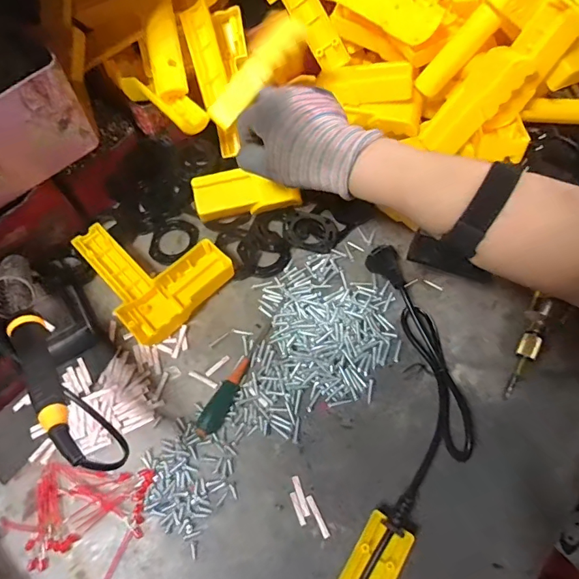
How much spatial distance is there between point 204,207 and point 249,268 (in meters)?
0.08

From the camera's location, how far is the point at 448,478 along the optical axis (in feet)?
1.19

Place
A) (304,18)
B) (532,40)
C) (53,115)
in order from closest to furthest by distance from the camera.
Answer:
(53,115)
(532,40)
(304,18)

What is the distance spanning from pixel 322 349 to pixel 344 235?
136 mm

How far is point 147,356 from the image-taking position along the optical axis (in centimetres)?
41.2

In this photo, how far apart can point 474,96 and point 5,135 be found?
422 millimetres

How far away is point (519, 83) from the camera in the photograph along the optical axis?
0.39 meters

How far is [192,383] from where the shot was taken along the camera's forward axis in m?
0.40

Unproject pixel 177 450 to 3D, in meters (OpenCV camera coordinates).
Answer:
(-0.097, 0.139, 0.369)

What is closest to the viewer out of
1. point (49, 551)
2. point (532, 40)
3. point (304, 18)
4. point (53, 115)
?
point (49, 551)

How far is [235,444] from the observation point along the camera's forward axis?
371mm

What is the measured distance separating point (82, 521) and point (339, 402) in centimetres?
23.3

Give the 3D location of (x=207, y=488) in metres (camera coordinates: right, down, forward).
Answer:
(-0.068, 0.166, 0.355)

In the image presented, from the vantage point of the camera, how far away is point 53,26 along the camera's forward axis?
1.397 ft

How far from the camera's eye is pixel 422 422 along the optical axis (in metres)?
0.38

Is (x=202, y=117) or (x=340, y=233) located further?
(x=340, y=233)

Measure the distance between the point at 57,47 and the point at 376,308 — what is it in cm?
41.0

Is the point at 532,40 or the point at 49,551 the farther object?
the point at 532,40

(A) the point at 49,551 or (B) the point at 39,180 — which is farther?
(B) the point at 39,180

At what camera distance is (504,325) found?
1.364 ft

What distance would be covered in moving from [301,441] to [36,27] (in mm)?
474

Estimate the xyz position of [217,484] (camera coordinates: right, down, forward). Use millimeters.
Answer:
(-60, 163, 357)

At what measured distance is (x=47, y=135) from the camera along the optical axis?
380 millimetres
